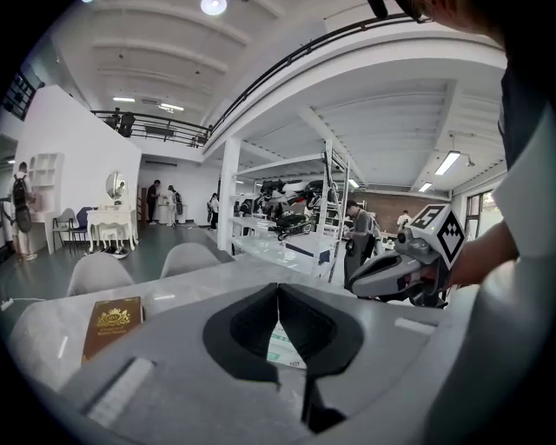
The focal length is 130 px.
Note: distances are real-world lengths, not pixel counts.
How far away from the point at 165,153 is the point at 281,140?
3849 millimetres

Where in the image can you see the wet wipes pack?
(284, 347)

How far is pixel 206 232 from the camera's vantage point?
442.8cm

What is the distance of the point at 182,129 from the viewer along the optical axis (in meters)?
3.81

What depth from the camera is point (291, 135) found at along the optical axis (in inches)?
105.32

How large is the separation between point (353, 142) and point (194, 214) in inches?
249.91

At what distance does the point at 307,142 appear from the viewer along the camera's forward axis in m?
2.90

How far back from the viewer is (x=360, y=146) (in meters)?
2.56

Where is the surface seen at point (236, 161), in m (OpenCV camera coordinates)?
(-0.866, -1.250, 2.595)

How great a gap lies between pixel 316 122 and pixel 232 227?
2.62 metres

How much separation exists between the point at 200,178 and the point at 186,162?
90.4cm

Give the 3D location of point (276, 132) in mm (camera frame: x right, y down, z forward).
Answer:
(-16, -1963, 2631)

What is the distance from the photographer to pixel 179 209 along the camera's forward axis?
182.14 inches

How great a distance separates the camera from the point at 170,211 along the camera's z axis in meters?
4.31

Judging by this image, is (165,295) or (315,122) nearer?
(165,295)

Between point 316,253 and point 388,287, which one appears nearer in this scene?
point 388,287

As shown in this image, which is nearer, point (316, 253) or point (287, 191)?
point (316, 253)

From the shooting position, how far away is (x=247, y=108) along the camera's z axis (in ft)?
6.03
